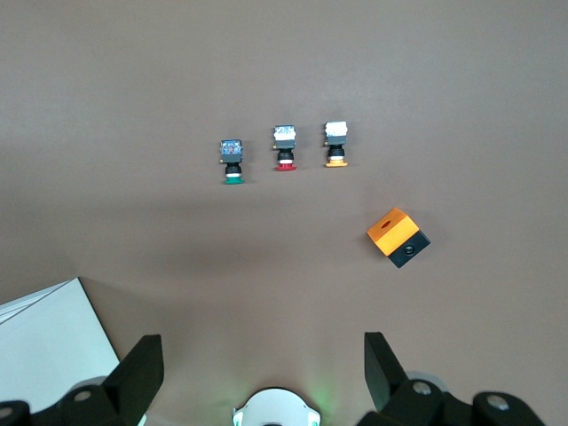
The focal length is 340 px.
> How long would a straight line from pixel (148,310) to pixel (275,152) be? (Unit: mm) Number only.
418
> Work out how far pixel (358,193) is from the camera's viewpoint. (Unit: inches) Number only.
25.3
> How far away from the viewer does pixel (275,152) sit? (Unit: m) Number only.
0.631
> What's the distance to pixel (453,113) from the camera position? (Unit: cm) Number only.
60.5
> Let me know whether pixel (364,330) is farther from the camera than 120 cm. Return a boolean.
false
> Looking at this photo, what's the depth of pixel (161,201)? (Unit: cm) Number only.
65.8
